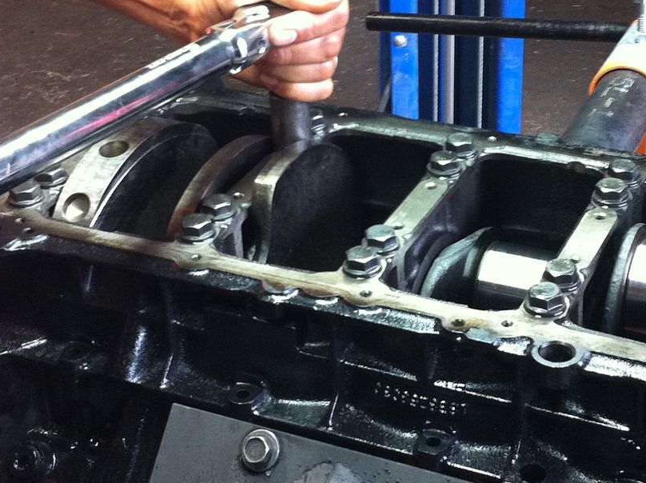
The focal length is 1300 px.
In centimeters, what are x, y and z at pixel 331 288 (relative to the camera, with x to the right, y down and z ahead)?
(1, 3, 97)

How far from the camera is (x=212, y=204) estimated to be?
1.07 metres

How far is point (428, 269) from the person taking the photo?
109 cm

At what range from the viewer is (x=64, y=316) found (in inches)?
43.2

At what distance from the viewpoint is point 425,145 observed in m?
1.15

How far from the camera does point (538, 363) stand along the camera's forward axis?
881mm

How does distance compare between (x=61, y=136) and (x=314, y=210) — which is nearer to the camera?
(x=61, y=136)

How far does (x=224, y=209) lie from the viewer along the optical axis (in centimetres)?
106

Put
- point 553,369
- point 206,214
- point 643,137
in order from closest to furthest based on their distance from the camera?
1. point 553,369
2. point 206,214
3. point 643,137

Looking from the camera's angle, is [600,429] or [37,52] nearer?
[600,429]

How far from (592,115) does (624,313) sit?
1.10 ft

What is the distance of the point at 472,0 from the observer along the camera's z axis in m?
2.25

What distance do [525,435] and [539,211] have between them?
0.29 metres

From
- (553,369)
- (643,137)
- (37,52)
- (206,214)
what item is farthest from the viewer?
(37,52)

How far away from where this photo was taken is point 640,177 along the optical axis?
3.53 ft

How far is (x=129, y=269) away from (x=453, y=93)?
4.64 ft

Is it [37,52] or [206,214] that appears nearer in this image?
[206,214]

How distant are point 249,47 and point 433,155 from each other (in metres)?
0.19

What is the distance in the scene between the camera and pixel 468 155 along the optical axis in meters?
1.12

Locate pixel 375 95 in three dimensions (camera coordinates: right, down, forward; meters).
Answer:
(0.14, -0.38, 3.32)

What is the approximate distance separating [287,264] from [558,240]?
0.24 metres

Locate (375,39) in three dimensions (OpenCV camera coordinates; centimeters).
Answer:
(15, -57, 364)

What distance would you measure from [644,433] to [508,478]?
10 centimetres
